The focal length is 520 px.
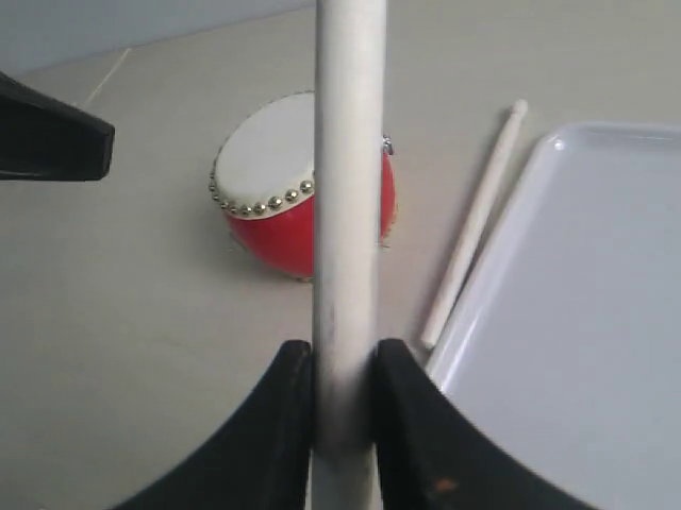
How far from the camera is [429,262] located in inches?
15.13

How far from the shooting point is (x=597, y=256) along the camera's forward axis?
0.329 m

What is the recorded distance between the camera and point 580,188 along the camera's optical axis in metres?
0.362

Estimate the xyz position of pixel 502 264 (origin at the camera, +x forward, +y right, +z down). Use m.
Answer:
(0.353, 0.110, 0.019)

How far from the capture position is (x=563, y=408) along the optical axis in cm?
28.9

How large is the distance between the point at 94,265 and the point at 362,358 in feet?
1.788

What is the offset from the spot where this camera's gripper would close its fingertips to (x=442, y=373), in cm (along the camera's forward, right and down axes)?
(20.8, 6.3, 5.2)

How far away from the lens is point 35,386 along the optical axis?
0.514 m

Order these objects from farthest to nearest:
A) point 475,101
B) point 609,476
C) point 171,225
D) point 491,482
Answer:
point 171,225
point 475,101
point 609,476
point 491,482

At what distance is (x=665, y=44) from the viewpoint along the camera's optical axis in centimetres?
40.6

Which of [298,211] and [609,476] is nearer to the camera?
[609,476]

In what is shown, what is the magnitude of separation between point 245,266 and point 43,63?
863mm

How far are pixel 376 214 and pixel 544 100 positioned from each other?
0.366m

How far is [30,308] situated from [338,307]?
1.950ft

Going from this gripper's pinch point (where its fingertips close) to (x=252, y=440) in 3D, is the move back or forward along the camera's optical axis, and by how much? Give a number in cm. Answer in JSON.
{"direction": "back", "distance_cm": 4.3}

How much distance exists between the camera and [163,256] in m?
0.538

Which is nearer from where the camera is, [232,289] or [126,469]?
[126,469]

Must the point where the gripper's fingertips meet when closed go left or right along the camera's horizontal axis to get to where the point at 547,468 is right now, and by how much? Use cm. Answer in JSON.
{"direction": "right", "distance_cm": 10.7}

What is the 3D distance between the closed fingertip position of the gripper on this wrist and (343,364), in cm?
0.9

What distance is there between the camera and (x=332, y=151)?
11.0cm

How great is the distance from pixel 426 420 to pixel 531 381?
0.248 m

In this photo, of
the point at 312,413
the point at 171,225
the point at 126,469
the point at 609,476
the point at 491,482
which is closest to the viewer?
the point at 491,482

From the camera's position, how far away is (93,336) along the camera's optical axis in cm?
51.6

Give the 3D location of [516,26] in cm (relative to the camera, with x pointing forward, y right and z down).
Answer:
(49.8, 16.8, -19.8)

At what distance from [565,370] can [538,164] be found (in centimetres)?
15.4

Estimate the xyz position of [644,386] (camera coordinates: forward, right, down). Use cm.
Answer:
(27.8, 16.0, 7.9)

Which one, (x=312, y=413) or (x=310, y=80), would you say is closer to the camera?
(x=312, y=413)
